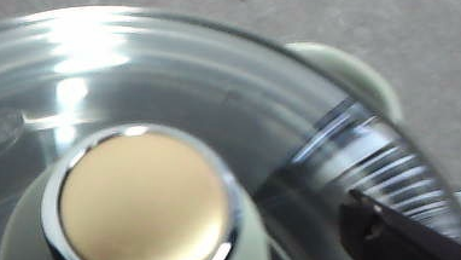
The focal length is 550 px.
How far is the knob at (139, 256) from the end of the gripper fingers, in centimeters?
1.4 centimeters
